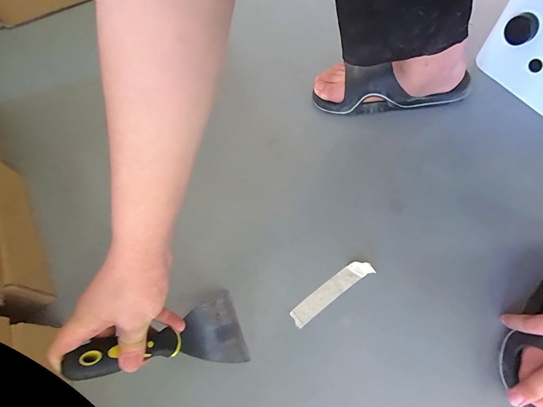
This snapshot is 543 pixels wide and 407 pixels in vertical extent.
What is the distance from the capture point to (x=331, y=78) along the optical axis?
0.56 m

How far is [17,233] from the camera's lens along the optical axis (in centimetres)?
49.2

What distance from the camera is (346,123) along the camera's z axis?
57.3 cm

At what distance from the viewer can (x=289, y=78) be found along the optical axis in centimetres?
82.1

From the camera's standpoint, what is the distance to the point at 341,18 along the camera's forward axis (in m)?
0.39

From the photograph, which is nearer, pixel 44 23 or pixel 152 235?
pixel 152 235

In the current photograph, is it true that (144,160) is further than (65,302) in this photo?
No

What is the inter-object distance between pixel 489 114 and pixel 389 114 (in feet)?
0.61

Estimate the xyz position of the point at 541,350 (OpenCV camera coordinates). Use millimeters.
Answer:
(302, 165, 329)

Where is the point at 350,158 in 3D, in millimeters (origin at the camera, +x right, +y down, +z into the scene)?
(154, -89, 576)

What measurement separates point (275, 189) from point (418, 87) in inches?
11.98

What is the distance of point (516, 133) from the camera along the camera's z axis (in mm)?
544

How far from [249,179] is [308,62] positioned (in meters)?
0.48

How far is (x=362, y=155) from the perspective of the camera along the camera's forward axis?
57.9cm

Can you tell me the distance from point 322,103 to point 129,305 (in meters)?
0.47

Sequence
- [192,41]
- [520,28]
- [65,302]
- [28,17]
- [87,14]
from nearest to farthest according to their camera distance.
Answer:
[192,41]
[520,28]
[65,302]
[28,17]
[87,14]

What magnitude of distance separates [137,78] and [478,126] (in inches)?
23.94

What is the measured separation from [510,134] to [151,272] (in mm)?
648

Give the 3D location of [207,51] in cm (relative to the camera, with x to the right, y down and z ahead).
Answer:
(-5.1, -12.0, 23.3)

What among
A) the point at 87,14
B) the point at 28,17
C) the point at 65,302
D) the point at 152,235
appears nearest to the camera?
the point at 152,235

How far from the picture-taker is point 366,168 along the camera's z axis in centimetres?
58.0

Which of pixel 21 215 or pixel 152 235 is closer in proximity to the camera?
pixel 152 235

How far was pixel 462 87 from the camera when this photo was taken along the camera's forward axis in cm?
52.5
